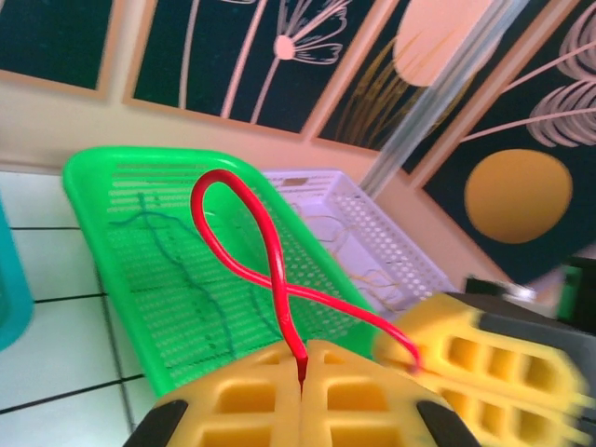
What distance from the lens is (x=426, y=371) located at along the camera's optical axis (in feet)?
0.423

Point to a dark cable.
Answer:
[146, 214]

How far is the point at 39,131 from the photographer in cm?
47.6

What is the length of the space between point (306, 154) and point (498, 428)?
2.180 feet

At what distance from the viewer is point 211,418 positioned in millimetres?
60

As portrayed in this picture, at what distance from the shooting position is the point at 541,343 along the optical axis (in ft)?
0.386

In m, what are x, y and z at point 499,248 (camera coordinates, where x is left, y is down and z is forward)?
(-0.391, 0.043, 0.704)

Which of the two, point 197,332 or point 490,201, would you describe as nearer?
point 197,332

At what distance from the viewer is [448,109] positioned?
780 mm

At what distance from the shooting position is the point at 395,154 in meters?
0.857

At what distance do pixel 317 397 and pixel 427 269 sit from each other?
2.051 ft

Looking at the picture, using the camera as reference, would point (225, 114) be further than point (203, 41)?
Yes

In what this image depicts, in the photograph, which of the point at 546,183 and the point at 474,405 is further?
the point at 546,183

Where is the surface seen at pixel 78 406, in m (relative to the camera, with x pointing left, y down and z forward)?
(0.187, 0.155, 0.313)

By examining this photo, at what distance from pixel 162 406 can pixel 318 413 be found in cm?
2.7

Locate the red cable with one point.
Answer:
(244, 237)

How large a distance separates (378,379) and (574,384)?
85 millimetres

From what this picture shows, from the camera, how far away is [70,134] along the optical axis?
1.630 ft

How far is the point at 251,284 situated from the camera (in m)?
0.508
